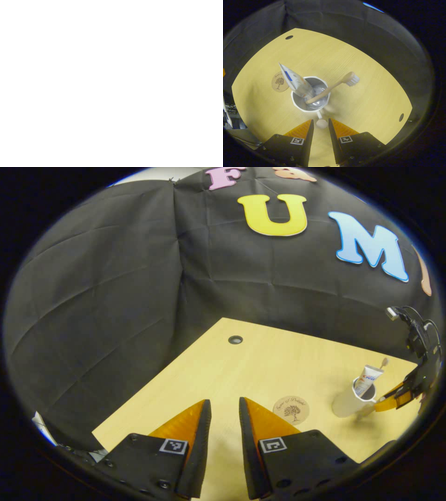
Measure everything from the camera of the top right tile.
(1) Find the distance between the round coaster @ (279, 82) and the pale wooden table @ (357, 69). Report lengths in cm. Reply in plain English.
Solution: Taking depth into account, the round coaster @ (279, 82) and the pale wooden table @ (357, 69) are 33.1 cm apart.
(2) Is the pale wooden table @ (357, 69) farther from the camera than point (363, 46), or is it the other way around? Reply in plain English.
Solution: Of the pale wooden table @ (357, 69) and point (363, 46), the one farther from the camera is point (363, 46).
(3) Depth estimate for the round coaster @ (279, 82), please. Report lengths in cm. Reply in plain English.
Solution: In camera coordinates, the round coaster @ (279, 82) has a depth of 26.6 cm.
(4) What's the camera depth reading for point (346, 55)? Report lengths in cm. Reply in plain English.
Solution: In camera coordinates, point (346, 55) has a depth of 33.3 cm.
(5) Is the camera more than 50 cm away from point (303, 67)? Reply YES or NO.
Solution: NO.
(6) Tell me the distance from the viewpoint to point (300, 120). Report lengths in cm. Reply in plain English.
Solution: Point (300, 120) sits 21.5 cm from the camera.
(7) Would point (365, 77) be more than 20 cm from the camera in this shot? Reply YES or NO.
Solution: YES.
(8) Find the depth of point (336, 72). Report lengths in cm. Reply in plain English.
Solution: The distance between the lens and point (336, 72) is 29.2 cm.
